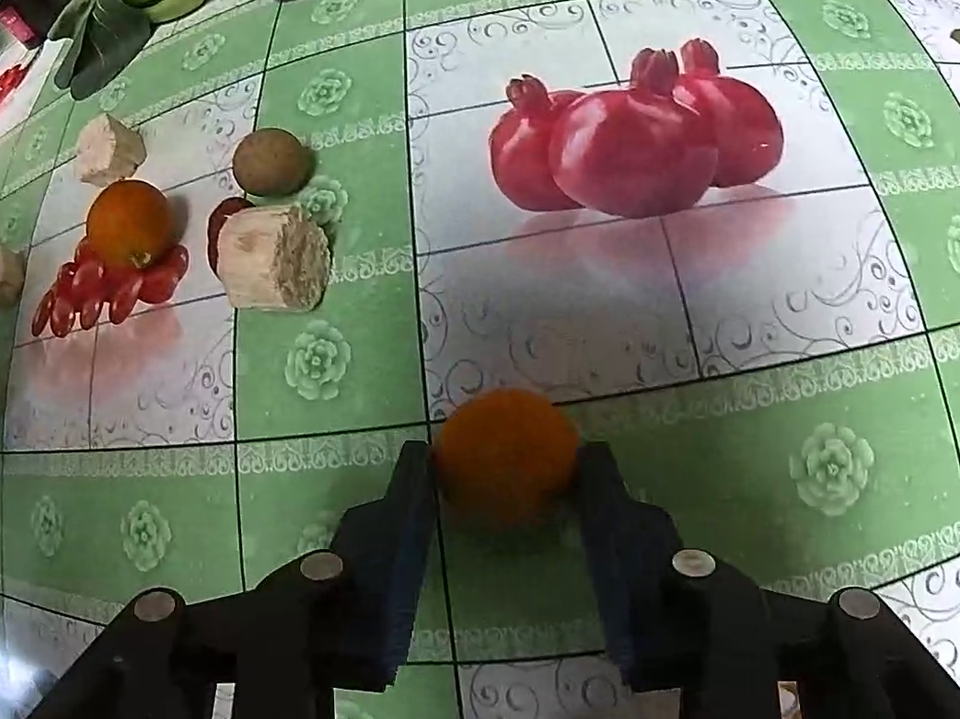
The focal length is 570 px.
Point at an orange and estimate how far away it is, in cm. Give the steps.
Location: (504, 453)
Edge pixels: (480, 519), (531, 391)
Apparent span = sqrt((531 - 480)^2 + (519 - 391)^2) = 138 px
True span ≈ 2.8 cm
Depth = focal length * true span / apparent span = 570 * 2.8 / 138 = 11.6 cm
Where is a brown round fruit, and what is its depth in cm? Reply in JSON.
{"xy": [269, 163], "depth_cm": 15.3}
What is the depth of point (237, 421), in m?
0.147
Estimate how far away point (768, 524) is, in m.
0.115
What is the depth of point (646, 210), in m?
0.147
